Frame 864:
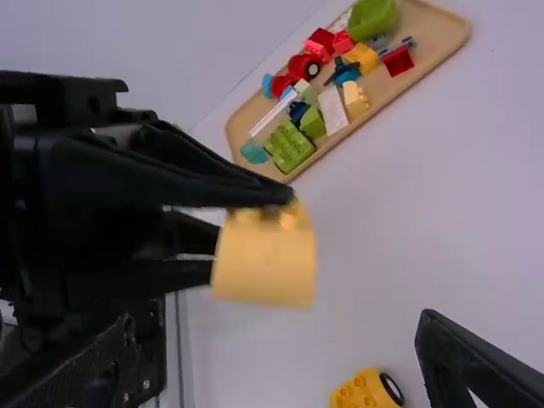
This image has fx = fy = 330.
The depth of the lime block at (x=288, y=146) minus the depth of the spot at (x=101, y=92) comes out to 34.6 cm.
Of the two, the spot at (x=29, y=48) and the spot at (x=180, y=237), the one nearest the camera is the spot at (x=180, y=237).
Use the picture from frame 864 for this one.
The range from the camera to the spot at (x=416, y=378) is 27.5 cm.
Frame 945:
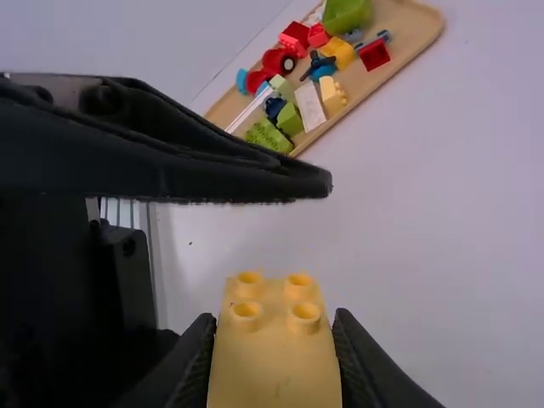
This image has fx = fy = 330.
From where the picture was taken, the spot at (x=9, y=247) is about 8.5 cm away.
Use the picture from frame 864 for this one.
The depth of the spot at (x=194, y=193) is 11.0 cm.
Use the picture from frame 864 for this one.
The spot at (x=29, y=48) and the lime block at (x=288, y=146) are 57.3 cm apart.
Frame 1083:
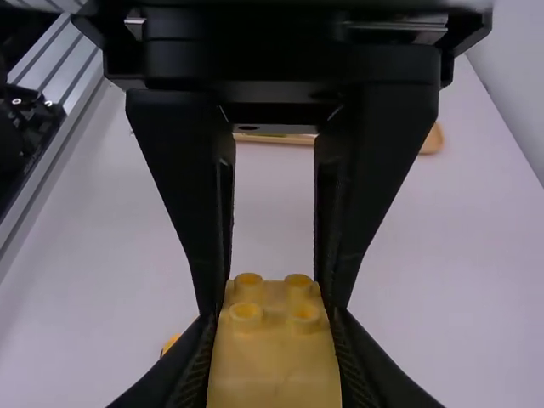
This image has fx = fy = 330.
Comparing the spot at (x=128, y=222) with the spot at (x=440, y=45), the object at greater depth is the spot at (x=128, y=222).
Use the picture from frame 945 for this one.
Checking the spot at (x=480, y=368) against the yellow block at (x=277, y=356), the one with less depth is the yellow block at (x=277, y=356).
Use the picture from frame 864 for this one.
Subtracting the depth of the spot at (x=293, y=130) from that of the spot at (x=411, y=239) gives -16.1 cm.
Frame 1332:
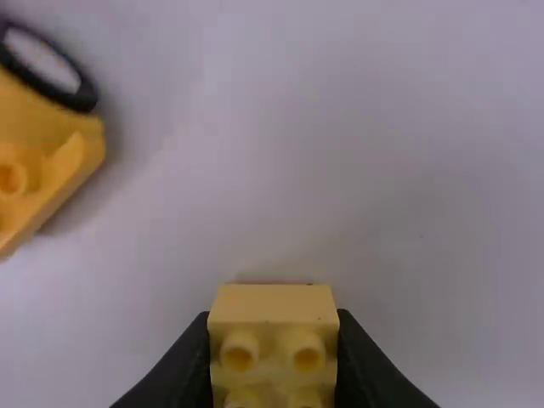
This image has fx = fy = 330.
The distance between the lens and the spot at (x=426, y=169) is 8.9 cm.
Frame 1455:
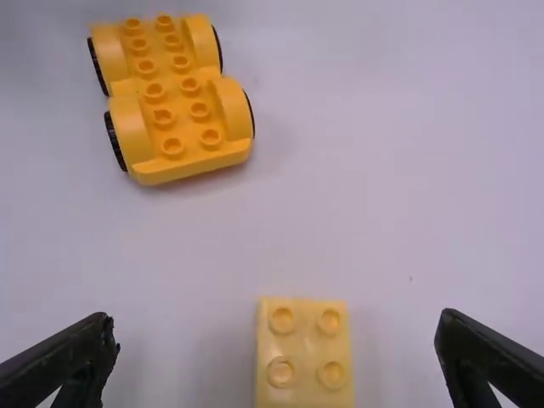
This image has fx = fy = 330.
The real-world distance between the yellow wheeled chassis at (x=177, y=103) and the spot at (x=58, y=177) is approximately 6.2 cm.
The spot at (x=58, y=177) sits 14.8 cm from the camera.
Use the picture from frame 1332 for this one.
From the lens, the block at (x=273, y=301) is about 8.4 cm away.
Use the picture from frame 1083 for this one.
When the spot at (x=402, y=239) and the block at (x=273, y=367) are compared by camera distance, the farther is the spot at (x=402, y=239).
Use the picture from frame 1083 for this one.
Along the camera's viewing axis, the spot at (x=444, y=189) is 45.8 cm out.
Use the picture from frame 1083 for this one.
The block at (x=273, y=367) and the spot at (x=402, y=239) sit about 35.9 cm from each other.
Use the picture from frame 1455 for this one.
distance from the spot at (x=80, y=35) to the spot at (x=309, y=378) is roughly 21.6 cm
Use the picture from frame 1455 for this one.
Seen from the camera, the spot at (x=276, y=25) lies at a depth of 22.2 cm.
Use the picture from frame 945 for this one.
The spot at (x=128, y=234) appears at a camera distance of 12.9 cm.
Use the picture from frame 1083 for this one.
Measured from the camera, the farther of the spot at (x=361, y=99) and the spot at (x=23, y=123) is the spot at (x=23, y=123).
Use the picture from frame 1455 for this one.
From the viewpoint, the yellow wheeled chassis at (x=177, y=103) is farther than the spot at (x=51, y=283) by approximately 2.3 cm.
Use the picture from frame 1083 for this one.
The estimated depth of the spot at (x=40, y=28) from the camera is 58.3 cm.
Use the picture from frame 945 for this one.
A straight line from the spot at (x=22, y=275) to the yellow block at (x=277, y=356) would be 7.2 cm long.
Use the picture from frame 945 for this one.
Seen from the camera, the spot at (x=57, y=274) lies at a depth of 10.3 cm.
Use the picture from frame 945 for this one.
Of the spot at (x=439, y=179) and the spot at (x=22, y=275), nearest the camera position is the spot at (x=22, y=275).
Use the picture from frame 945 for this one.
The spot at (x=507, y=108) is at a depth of 31.9 cm.
